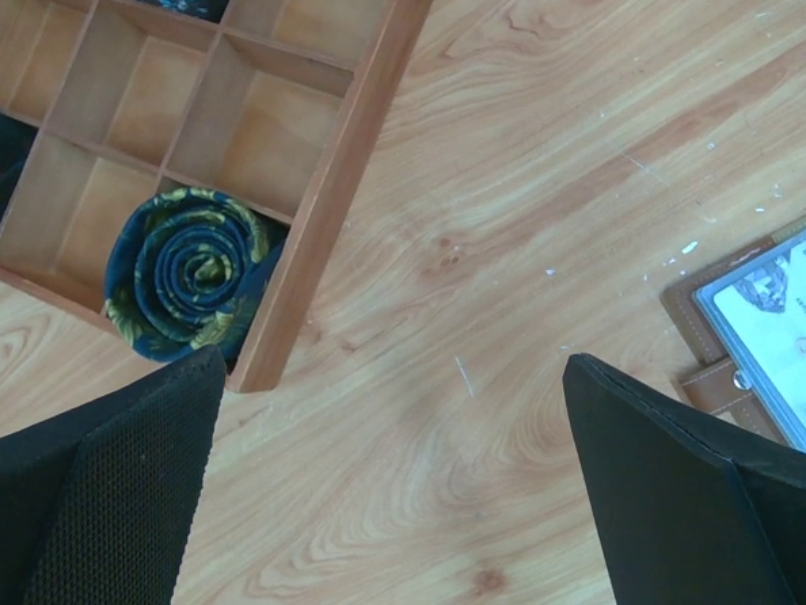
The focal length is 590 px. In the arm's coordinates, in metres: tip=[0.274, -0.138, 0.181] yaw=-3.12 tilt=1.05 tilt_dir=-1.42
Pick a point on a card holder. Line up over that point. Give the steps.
Card holder: pixel (711, 388)
Spot straight below the gripper: (468, 374)
Error right in the picture ~ 0.116 m
Error up in the picture ~ -0.006 m
Picture right, in the arm's axes = (cos(yaw), sin(yaw)) = (cos(-3.12), sin(-3.12)) = (-1.000, -0.022)
Picture up, in the arm's axes = (-sin(yaw), cos(yaw)) = (0.022, -1.000)
Move = error right * picture right + error up * picture up = 0.116 * (-1.000, -0.022) + (-0.006) * (0.022, -1.000) = (-0.116, 0.003) m
Goal = tip + move = (0.274, -0.138) + (-0.116, 0.003) = (0.158, -0.135) m
Length of the move = sqrt((-0.116)**2 + 0.003**2) = 0.116 m
Lined up already (within 0.02 m)? 0.116 >= 0.02, so no
